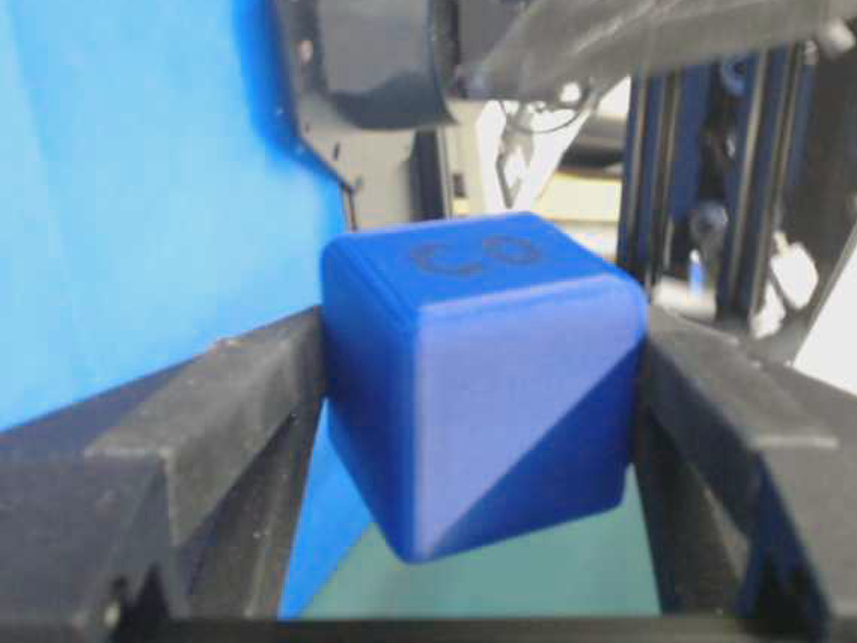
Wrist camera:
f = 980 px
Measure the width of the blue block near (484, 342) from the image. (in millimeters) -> 48mm
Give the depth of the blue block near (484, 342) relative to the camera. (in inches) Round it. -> 5in
